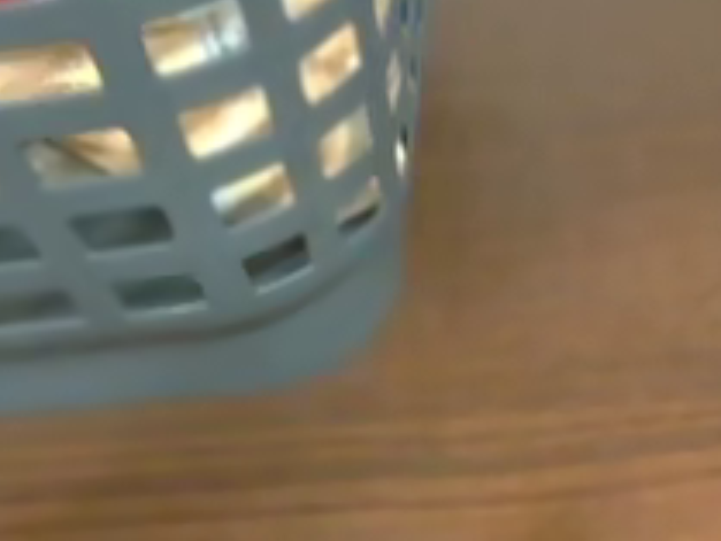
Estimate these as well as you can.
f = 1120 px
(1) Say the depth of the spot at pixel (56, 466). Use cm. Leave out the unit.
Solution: 32.0
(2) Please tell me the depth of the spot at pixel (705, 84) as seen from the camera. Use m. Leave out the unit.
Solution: 0.376
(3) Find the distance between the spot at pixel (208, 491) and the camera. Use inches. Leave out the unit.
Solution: 11.9
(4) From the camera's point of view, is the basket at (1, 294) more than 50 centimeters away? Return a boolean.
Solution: false
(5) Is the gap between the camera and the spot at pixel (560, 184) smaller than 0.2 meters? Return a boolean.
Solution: false
